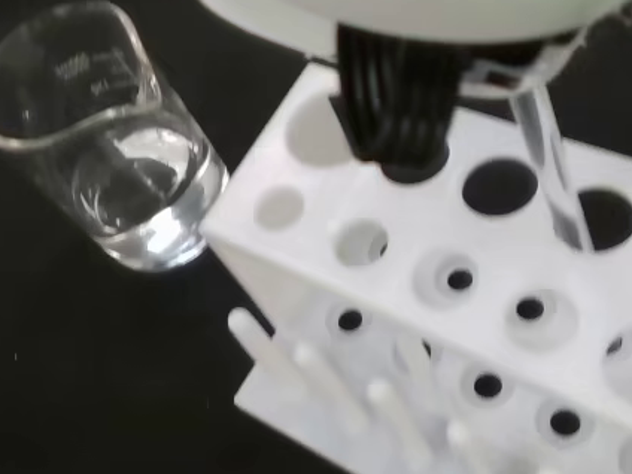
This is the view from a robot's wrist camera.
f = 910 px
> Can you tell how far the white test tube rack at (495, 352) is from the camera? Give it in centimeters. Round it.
24
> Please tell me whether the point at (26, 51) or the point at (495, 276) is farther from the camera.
point at (26, 51)
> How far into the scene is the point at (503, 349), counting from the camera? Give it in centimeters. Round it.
24
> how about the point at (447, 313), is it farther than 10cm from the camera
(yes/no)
Yes.
